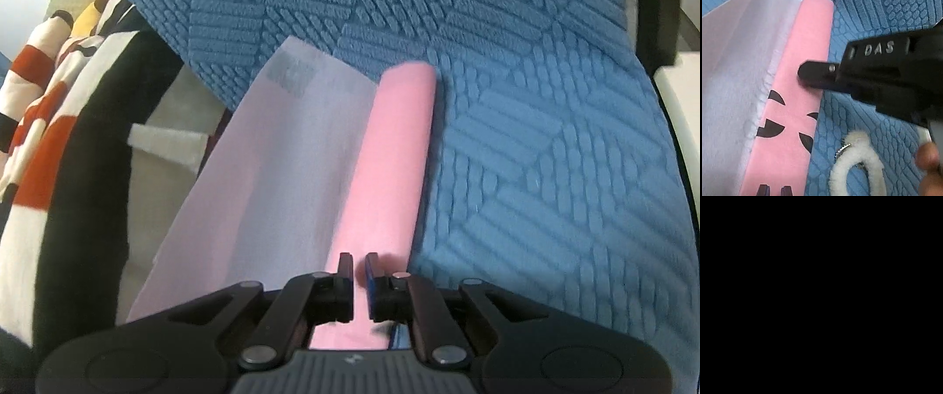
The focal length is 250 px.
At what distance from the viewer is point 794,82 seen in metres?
0.203

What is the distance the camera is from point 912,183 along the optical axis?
263 mm

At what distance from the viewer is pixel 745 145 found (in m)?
0.173

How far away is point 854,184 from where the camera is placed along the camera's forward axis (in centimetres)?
21.3

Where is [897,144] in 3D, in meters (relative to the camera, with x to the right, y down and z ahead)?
(0.087, 0.051, 0.280)

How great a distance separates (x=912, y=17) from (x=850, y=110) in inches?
7.53

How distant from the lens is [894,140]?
28.2 cm

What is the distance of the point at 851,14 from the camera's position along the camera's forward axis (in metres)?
0.349

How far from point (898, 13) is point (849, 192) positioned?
26.3 centimetres

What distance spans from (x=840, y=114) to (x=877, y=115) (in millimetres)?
57

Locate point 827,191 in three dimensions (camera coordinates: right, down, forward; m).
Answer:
(0.005, 0.075, 0.195)

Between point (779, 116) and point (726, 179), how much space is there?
5.9 cm

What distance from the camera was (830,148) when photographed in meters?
0.220

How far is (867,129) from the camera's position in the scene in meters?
0.263

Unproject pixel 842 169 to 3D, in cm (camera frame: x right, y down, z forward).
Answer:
(1.7, 5.8, 20.0)

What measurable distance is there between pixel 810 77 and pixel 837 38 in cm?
14.2

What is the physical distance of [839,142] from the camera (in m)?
0.230
